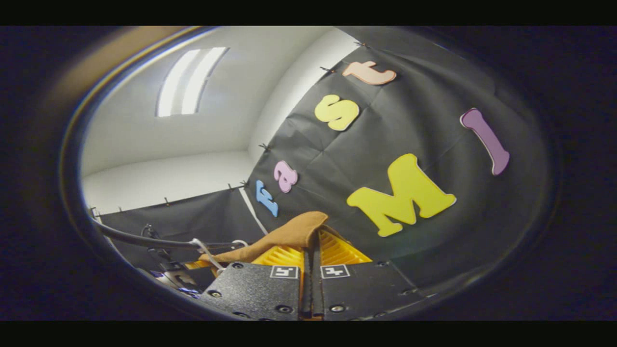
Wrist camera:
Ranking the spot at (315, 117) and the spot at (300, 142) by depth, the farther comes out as the spot at (300, 142).
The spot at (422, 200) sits 36.4 centimetres from the camera.
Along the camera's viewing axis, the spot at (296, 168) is 73.5 centimetres out.
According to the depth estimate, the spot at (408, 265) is 44.1 centimetres from the camera.
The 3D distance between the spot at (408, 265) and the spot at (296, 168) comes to 80.5 centimetres.
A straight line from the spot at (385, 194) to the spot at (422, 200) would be 15.0 centimetres long.
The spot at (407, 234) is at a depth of 45.1 centimetres.
